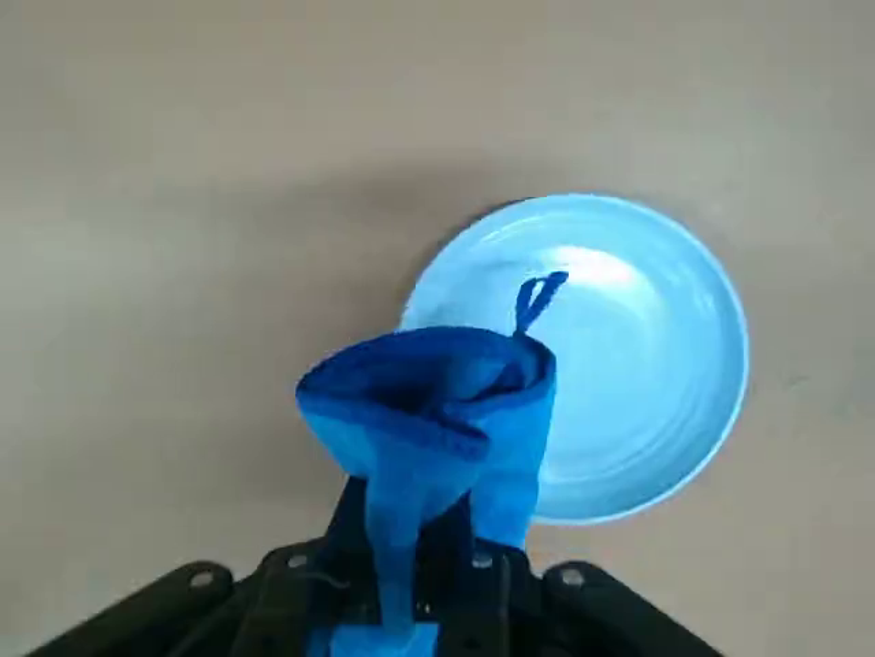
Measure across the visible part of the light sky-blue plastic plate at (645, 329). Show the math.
Real size ~ 19.1 cm
Opposite edges: (500, 210), (689, 478)
Size in the image = sqrt((689 - 500)**2 + (478 - 210)**2) = 328 px
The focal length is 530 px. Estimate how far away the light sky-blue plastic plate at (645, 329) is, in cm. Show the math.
Depth = focal length * real size / size in the image = 530 * 19.1 / 328 = 30.9 cm
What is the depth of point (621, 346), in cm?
31.4
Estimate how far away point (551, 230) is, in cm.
29.8
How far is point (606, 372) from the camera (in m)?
0.319
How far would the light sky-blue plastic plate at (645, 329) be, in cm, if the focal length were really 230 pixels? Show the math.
Depth = focal length * real size / size in the image = 230 * 19.1 / 328 = 13.4 cm
